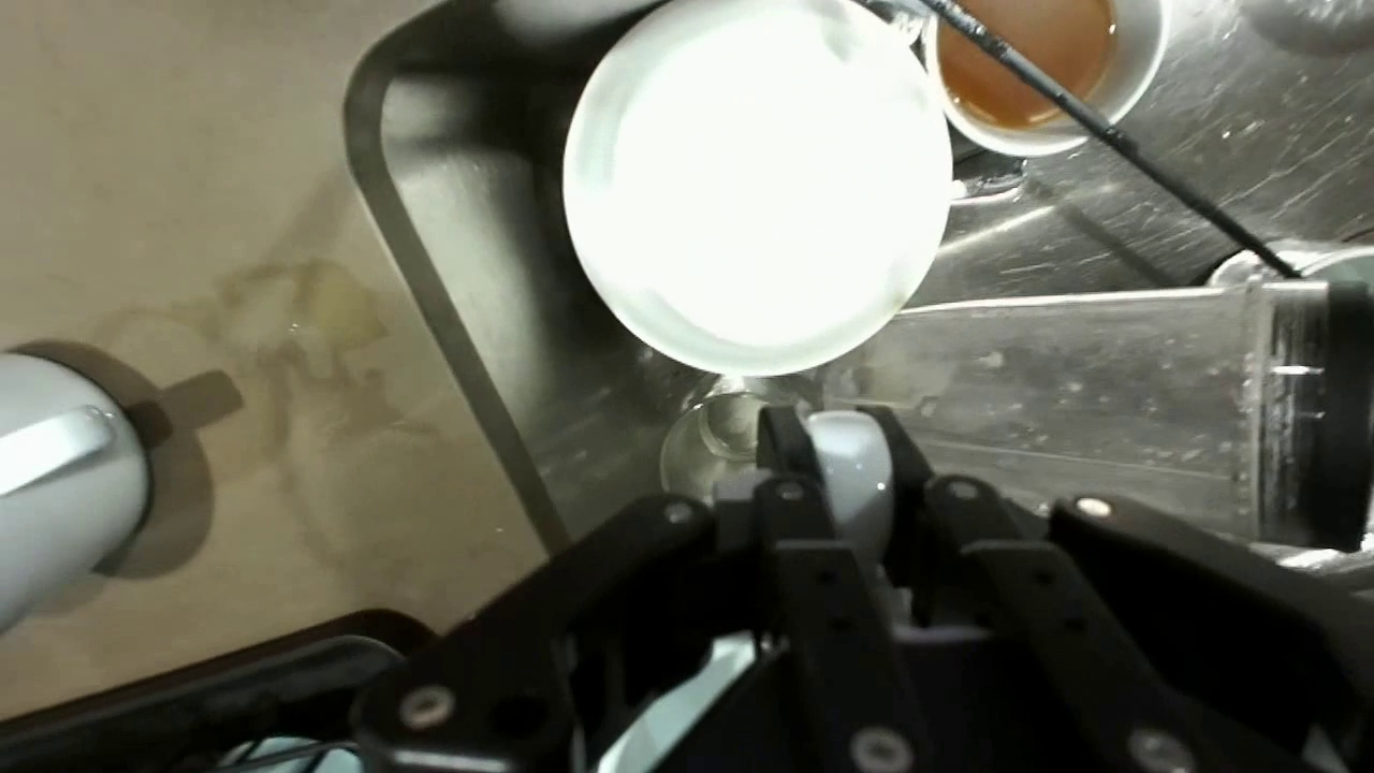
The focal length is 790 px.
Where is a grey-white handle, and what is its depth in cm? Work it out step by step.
Position in the image: (64, 438)
Edges: (38, 422), (60, 469)
Size in the image = √((60 - 38)² + (469 - 422)²) = 52 px
Real size ≈ 1.4 cm
Distance = focal length · real size / size in the image = 790 · 1.4 / 52 = 21.3 cm
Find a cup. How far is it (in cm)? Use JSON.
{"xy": [1037, 141], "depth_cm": 31.9}
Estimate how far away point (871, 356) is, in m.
0.380
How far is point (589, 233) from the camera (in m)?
0.342
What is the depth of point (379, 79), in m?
0.236
